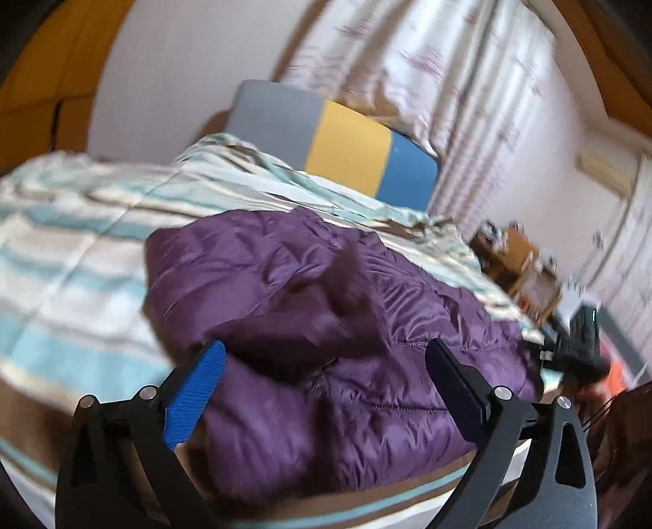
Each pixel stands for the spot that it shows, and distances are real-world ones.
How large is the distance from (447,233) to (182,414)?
126.4 centimetres

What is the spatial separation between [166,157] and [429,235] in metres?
1.420

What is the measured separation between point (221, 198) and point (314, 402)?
0.390m

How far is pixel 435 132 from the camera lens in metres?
1.178

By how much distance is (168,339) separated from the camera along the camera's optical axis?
163mm

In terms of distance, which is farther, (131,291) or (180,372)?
(131,291)

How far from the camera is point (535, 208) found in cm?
186.5

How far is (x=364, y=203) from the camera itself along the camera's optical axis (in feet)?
3.660

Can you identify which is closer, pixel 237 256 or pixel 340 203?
pixel 237 256

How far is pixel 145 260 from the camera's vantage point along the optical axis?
0.722ft

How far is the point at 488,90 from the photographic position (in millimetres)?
993

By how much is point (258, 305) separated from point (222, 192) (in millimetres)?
324

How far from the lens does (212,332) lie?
0.166 meters

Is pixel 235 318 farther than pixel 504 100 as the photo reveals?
No

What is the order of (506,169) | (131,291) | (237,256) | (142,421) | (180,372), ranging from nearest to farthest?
(142,421) < (180,372) < (131,291) < (237,256) < (506,169)

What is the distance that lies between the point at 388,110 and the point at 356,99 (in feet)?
0.559

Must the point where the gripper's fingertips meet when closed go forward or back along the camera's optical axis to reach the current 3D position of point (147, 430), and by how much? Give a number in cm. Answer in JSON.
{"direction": "back", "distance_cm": 8.4}

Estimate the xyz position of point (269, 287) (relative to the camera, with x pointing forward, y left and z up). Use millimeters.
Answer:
(236, 54, -14)

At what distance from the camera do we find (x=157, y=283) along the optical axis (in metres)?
0.187

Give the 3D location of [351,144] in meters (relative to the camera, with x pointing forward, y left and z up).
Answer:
(1.016, -0.109, 0.568)

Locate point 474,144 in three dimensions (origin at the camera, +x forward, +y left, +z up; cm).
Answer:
(120.0, -90.4, 77.8)

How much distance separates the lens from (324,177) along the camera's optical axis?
1.035m

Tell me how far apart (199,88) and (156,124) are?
0.299 metres

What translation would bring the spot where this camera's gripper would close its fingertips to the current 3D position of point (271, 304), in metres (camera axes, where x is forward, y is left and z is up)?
(0.087, 0.048, 0.006)

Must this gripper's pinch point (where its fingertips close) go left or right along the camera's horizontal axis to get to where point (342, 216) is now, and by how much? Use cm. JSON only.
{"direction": "right", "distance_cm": 4.3}

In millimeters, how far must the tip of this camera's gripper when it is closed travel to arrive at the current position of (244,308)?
98

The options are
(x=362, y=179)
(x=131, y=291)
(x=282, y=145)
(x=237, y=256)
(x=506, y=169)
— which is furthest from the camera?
(x=506, y=169)
